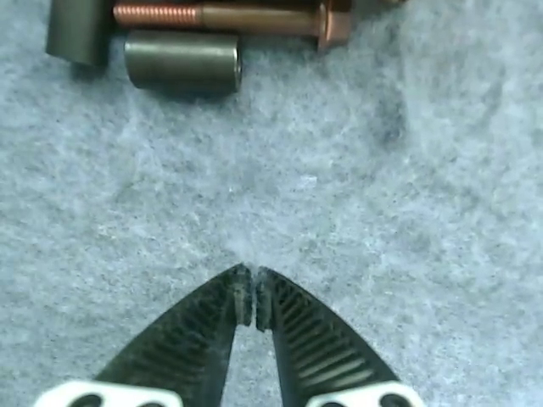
From the sleeve at column 181, row 59, how far is the loose bolt at column 230, row 14? [inches] Answer: 0.8 inches
How much jaw opening does the sleeve at column 181, row 59 require? [inches] Answer: 0.9 inches
Measure longest side of the sleeve at column 181, row 59. [inches] Answer: 1.4 inches
